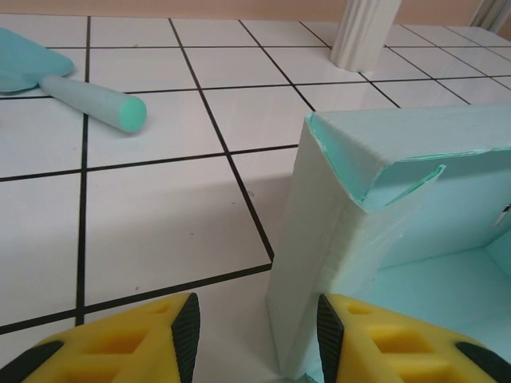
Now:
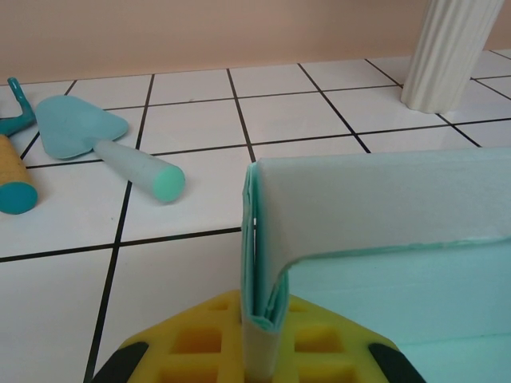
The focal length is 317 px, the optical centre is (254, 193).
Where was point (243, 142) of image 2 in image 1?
[194, 86]
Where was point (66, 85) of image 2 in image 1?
out of view
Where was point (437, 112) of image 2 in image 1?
[358, 71]
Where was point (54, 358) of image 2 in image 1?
[44, 258]
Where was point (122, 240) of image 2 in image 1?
[89, 166]
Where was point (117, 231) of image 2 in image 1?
[82, 159]
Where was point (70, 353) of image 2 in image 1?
[59, 254]
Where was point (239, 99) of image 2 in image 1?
[185, 48]
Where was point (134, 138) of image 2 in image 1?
[81, 77]
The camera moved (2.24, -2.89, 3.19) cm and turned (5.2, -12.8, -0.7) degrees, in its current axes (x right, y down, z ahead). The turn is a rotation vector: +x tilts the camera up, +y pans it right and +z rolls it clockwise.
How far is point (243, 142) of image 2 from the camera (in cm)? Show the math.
Same point in image 1: (194, 86)
Lens distortion: small
Corrected for the turn = (194, 86) rotated by (-5.2, 12.8, 0.7) degrees = (267, 118)
Parallax in x = 267 − 243 = 24 px
Pixels from centre = 267 − 254 = 13 px
Depth = (focal length × move right − pixels from centre × move ahead) / parallax = (317 × 2.24 − 13 × 3.19) / 24 = (710.08 − 41.47) / 24 = 668.61 / 24 = 27.9 cm
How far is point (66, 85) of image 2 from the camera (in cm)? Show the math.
Same point in image 1: out of view, so can't triangulate
Depth by eye ≈ 39.8 cm
